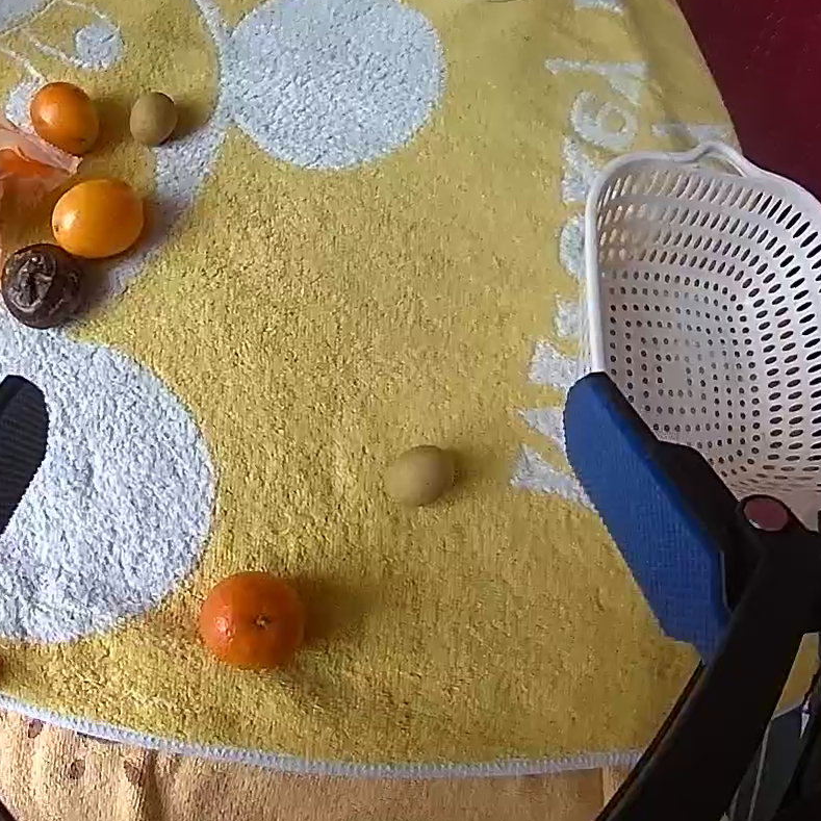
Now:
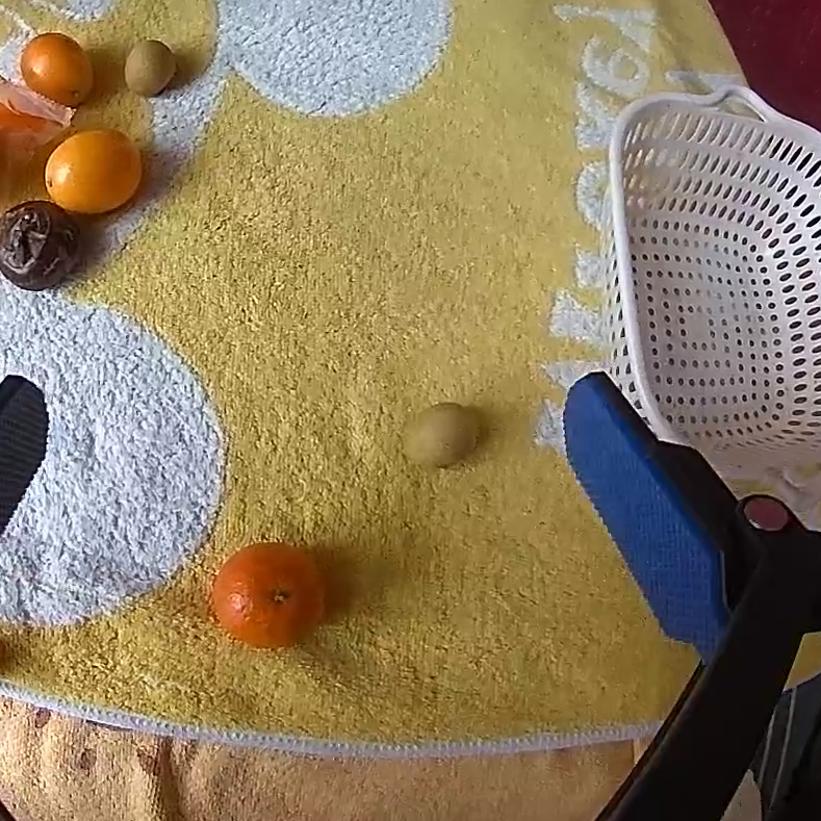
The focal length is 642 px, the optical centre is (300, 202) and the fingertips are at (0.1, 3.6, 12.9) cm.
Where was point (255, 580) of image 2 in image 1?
[240, 605]
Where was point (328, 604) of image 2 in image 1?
[308, 630]
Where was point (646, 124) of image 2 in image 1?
[626, 180]
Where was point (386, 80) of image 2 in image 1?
[379, 135]
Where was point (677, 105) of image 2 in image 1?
[657, 163]
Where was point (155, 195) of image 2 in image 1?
[156, 241]
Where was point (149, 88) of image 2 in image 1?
[152, 139]
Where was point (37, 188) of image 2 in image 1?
[45, 232]
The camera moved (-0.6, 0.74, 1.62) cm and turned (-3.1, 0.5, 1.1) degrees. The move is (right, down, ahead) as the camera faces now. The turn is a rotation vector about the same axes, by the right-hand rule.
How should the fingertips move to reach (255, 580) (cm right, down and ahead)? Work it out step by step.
Same point in image 1: (240, 605)
Lens distortion: too large to triangulate
Estimated depth ≈ 19.1 cm
Right of the camera ≈ -1.5 cm
Down from the camera ≈ 12.9 cm
From the fingertips = (right, down, depth) - fingertips = (-1.5, 12.9, 19.1) - (0.1, 3.6, 12.9) = (-1.6, 9.3, 6.2) cm
Is that point where the fingertips would close? no
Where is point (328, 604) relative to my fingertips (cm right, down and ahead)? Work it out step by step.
Same point in image 1: (308, 630)
Lens distortion: too large to triangulate
Estimated depth ≈ 21.2 cm
Right of the camera ≈ 1.1 cm
Down from the camera ≈ 15.5 cm
From the fingertips = (right, down, depth) - fingertips = (1.1, 15.5, 21.2) - (0.1, 3.6, 12.9) = (1.0, 11.9, 8.3) cm
Is that point where the fingertips would close? no
